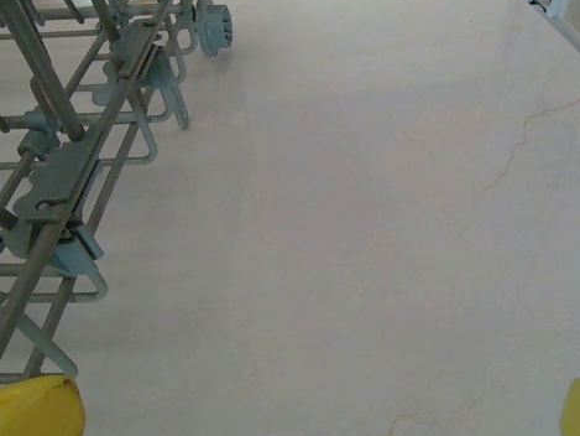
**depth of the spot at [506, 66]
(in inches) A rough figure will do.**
12in

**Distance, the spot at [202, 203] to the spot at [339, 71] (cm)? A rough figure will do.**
13cm

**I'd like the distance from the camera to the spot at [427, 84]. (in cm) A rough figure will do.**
30cm

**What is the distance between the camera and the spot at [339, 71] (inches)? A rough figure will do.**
12in

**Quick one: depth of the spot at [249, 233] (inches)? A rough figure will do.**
9in

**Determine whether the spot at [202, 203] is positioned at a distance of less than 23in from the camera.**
yes

